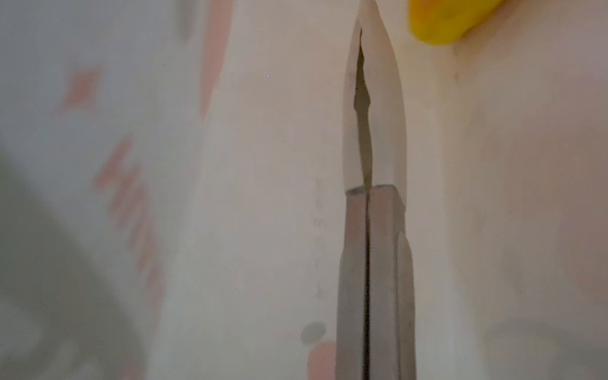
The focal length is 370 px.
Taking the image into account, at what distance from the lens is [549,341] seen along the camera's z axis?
0.116m

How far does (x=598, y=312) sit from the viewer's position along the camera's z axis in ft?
0.334

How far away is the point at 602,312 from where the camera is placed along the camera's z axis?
3.97 inches

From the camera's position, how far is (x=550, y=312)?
118 mm

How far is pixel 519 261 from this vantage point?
135 mm

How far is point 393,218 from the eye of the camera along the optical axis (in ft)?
0.311

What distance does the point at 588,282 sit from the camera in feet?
0.350
